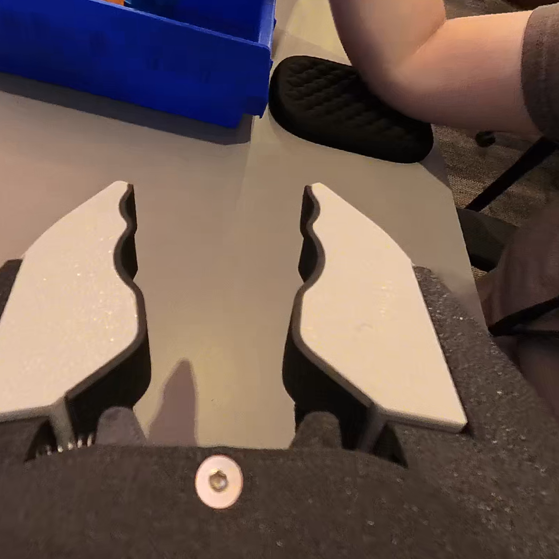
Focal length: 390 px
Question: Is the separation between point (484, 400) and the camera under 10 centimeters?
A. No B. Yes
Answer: B. Yes

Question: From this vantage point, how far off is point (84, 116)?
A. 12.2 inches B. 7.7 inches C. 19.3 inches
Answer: A. 12.2 inches

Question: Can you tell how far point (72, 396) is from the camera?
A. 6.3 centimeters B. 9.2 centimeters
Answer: A. 6.3 centimeters

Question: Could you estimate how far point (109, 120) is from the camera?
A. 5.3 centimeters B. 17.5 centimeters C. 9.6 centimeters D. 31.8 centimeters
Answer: D. 31.8 centimeters

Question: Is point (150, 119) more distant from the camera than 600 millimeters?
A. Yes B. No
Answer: B. No

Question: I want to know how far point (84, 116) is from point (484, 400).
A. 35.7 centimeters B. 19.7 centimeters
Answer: A. 35.7 centimeters

